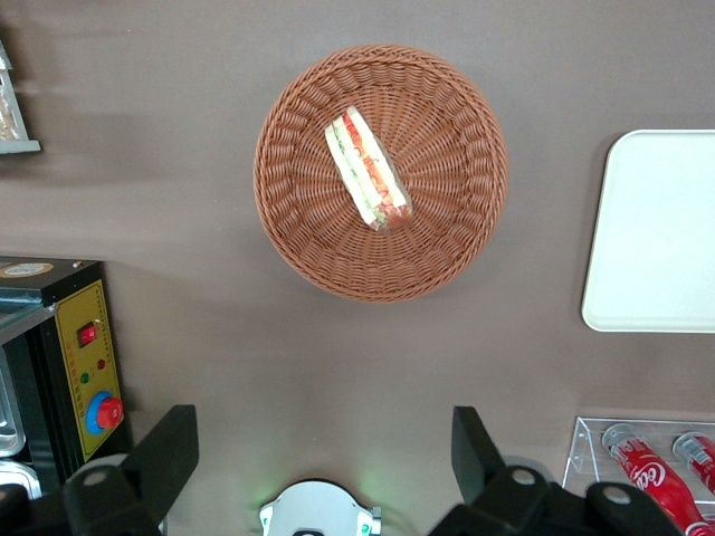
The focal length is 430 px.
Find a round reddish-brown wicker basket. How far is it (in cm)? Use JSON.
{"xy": [447, 223], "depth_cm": 55.2}
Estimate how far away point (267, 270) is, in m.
0.60
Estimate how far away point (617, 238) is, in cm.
56.3
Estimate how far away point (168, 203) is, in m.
0.57
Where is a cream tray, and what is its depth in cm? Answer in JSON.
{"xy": [659, 235], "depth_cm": 55.9}
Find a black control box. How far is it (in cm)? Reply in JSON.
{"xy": [67, 370], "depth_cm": 53.5}
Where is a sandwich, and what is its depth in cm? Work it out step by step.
Pixel: (368, 170)
Opposite edges: (343, 182), (388, 158)
Span in the image = √((388 - 343)² + (182 - 158)²) = 51 px
Actual span ≈ 5.4 cm
Distance = focal length × actual span / span in the image = 430 × 5.4 / 51 = 45.5 cm
